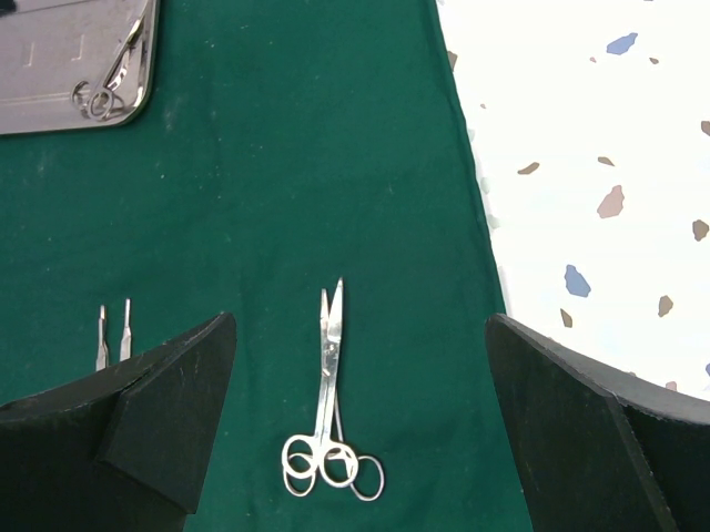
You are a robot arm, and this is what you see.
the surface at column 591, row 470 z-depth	8 centimeters
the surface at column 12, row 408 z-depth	7 centimeters
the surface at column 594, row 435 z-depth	8 centimeters
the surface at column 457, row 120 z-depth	29 centimeters
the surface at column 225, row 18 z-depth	36 centimeters
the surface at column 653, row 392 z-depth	8 centimeters
